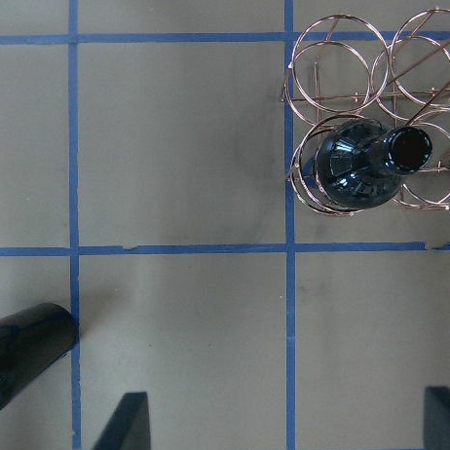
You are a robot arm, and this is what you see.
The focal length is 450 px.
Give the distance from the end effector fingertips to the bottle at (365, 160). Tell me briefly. That's about 0.21 metres.
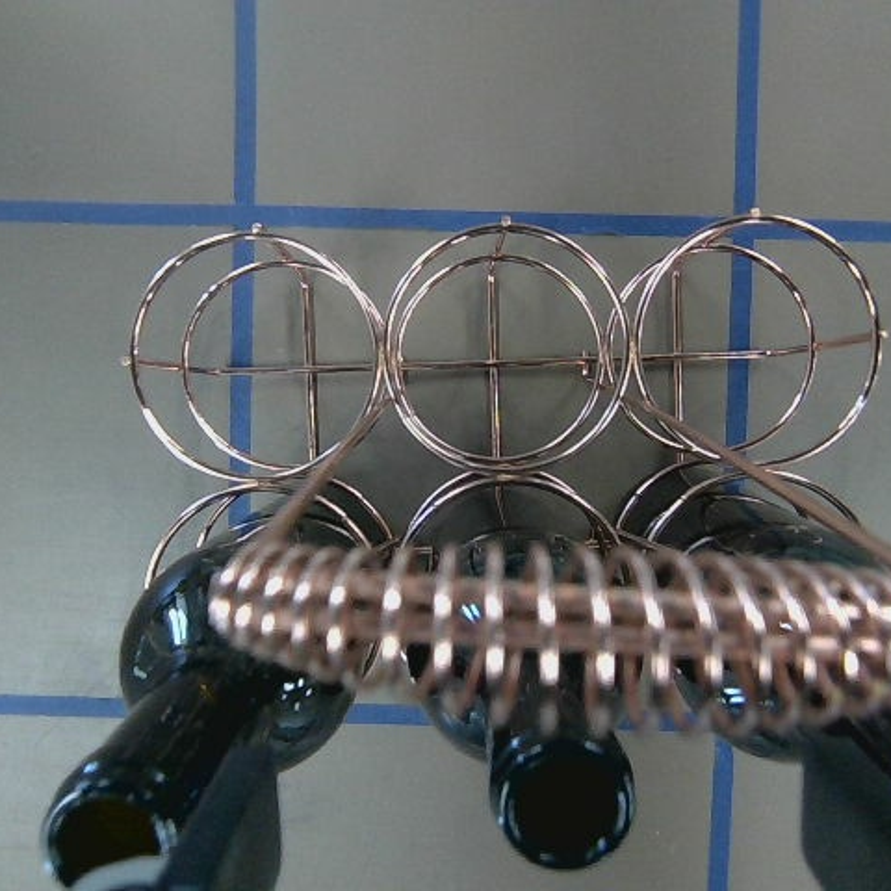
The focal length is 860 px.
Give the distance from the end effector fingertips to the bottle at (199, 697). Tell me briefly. That's about 0.08 metres.
